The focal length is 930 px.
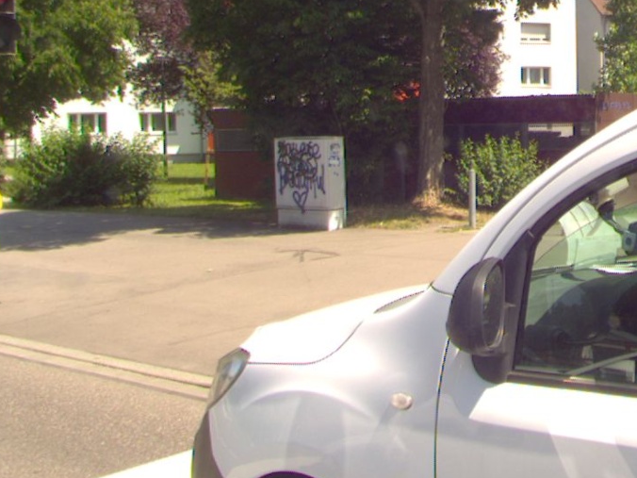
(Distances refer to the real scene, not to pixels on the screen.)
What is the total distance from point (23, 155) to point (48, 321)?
13928 mm

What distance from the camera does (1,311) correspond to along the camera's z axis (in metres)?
9.39

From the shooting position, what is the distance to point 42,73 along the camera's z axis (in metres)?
31.1

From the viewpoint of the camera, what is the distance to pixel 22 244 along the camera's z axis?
14050 millimetres

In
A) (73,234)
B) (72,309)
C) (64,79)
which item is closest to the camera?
(72,309)

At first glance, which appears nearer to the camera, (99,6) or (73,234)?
(73,234)

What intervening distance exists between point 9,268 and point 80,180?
31.6 feet

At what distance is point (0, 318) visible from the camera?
9166mm

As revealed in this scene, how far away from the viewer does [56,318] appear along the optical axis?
882 centimetres

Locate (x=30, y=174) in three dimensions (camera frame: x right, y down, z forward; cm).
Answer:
(-582, -137, 2141)

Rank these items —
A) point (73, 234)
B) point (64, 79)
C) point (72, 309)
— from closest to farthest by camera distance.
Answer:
point (72, 309), point (73, 234), point (64, 79)

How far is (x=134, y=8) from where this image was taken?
32.9m

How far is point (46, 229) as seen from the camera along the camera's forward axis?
52.7 feet

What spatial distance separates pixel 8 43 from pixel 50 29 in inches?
896

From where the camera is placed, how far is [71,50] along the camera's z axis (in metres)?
31.5

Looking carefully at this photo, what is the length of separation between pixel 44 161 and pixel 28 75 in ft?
45.3

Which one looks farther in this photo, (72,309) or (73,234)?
(73,234)

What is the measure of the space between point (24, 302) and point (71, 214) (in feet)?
30.9

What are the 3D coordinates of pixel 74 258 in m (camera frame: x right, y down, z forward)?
(-2.85, 0.20, 12.41)

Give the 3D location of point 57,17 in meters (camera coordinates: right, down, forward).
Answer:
(-7.97, -6.81, 31.48)

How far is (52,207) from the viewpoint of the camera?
21.3m

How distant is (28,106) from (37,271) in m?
22.7

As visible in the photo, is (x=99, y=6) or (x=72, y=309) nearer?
(x=72, y=309)
